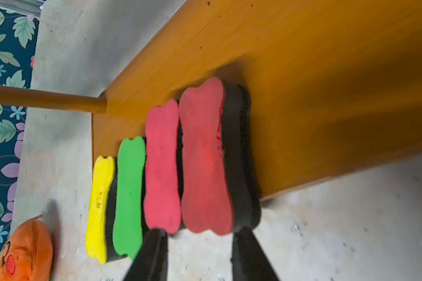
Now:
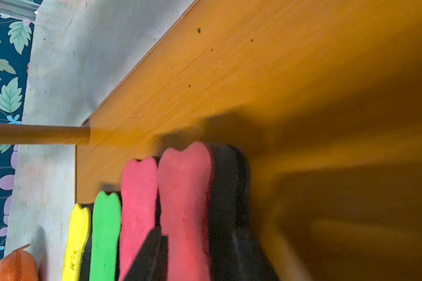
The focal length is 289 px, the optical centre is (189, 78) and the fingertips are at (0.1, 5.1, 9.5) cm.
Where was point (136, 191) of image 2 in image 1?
[159, 128]
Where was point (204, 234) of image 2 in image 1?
[217, 138]
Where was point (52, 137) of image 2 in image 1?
[75, 104]
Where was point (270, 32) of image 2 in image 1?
out of view
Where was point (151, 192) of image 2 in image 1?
[173, 124]
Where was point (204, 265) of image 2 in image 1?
[219, 158]
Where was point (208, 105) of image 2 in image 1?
[216, 59]
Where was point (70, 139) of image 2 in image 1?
[89, 107]
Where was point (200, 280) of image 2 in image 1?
[215, 169]
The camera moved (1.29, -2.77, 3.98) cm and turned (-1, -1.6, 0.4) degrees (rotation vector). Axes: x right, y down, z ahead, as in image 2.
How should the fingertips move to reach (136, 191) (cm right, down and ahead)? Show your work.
Same point in image 1: (159, 128)
Lens distortion: small
Without the rotation = (159, 128) rotated by (1, 1.6, -0.4) degrees = (168, 123)
Shift in y = 123 - 191 = -68 px
Pixels from centre = 123 - 78 = 45 px
Depth = (focal length * move down - pixels from centre * move ahead) / shift = (289 * (-2.77) - 45 * 3.98) / (-68) = (-800.53 - 179.1) / (-68) = -979.63 / (-68) = 14.4 cm
Right of the camera ~ -2.6 cm
Down from the camera ~ 5.3 cm
Offset = (right, down, depth) - fingertips = (-2.6, 5.3, 14.4) - (0.1, 5.1, 9.5) = (-2.7, 0.2, 4.9) cm
Would closing now pinch that exact spot? no
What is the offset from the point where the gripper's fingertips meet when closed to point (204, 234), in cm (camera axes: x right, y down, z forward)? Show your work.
Same point in image 1: (217, 138)
Lens distortion: small
Without the rotation = (217, 138) rotated by (1, 1.6, -0.4) degrees = (225, 133)
Shift in y = 133 - 234 = -101 px
Pixels from centre = 133 - 78 = 55 px
Depth = (focal length * move down - pixels from centre * move ahead) / shift = (289 * (-2.77) - 55 * 3.98) / (-101) = (-800.53 - 218.9) / (-101) = -1019.43 / (-101) = 10.1 cm
Right of the camera ~ 0.5 cm
Down from the camera ~ 5.1 cm
Offset = (right, down, depth) - fingertips = (0.5, 5.1, 10.1) - (0.1, 5.1, 9.5) = (0.4, 0.0, 0.6) cm
Would closing now pinch that exact spot? maybe
